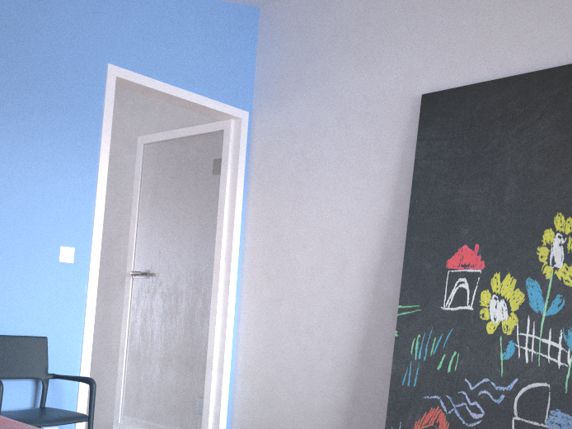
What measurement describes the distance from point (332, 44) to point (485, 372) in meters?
2.10

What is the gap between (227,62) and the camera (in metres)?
4.56

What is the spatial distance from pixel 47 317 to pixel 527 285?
7.43ft

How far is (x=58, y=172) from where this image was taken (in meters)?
3.67

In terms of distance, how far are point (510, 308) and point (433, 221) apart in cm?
58

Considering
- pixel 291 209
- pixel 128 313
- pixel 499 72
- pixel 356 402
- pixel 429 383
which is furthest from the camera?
pixel 128 313

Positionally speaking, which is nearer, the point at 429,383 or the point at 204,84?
the point at 429,383

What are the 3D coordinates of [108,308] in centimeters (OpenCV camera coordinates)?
(-135, 71, 549)

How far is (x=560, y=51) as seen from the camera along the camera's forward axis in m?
3.31

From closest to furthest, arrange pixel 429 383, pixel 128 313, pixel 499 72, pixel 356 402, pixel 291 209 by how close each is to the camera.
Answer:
pixel 429 383
pixel 499 72
pixel 356 402
pixel 291 209
pixel 128 313

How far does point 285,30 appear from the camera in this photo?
15.0 feet

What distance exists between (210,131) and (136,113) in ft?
3.69

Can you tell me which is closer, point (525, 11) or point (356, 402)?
point (525, 11)

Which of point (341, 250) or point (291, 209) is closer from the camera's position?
point (341, 250)

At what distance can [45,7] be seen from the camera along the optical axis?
368 cm

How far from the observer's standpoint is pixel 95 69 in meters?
3.86

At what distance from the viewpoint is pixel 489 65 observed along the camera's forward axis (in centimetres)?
354

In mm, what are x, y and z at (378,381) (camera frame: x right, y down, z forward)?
(472, 850, 3685)

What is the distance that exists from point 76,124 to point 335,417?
6.71ft

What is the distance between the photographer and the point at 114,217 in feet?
18.4

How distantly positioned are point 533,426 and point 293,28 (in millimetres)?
2729

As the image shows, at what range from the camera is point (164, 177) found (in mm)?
4980

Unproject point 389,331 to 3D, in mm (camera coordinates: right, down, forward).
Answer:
(524, 592, 3689)
